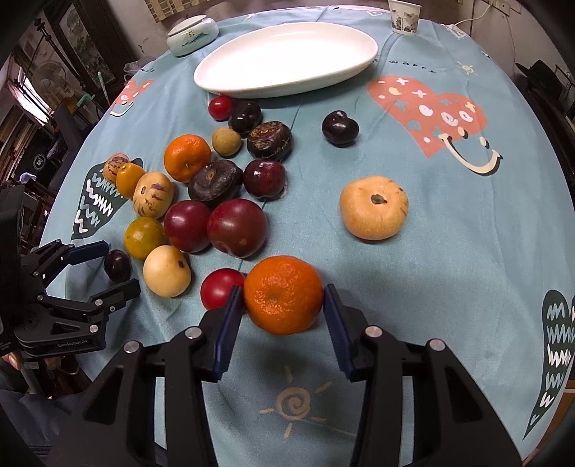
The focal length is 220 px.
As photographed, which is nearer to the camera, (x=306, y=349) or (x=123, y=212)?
(x=306, y=349)

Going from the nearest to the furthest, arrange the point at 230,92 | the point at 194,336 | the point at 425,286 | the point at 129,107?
the point at 194,336, the point at 425,286, the point at 230,92, the point at 129,107

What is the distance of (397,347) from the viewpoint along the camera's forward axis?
6.5 cm

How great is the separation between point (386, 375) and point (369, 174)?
14.7cm

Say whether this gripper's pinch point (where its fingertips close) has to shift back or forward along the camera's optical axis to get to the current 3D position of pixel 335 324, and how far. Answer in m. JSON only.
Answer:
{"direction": "back", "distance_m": 0.040}

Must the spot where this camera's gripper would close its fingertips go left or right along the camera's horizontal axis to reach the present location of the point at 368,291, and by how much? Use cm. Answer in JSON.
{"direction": "right", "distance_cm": 5.3}

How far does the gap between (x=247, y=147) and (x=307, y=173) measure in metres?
0.058

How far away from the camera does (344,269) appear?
141mm

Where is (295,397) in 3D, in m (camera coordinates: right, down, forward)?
(0.007, 0.104, 0.114)

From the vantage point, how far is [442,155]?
0.505 ft

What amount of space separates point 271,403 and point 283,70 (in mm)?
345

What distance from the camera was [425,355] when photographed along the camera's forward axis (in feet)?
0.202

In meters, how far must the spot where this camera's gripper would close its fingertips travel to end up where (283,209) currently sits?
0.067

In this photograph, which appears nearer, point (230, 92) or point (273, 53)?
point (230, 92)

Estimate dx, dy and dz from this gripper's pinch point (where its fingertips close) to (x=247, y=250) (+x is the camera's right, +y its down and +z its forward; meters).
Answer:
(-0.024, -0.027, 0.009)

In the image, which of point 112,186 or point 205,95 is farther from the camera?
point 205,95

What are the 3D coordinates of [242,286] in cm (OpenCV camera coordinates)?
(-2.5, 3.1, 12.8)

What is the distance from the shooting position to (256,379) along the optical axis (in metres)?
0.123

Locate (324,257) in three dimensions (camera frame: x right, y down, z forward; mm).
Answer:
(27, 15, 147)

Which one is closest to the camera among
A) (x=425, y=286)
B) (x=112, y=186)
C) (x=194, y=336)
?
(x=194, y=336)

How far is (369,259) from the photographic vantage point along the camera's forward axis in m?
0.140

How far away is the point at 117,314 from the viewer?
15.9 cm

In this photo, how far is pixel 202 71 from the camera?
23.9 cm

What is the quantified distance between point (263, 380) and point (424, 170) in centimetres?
20.2

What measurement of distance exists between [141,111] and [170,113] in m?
0.105

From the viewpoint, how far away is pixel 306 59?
0.770 ft

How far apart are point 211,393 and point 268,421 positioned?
4.5 centimetres
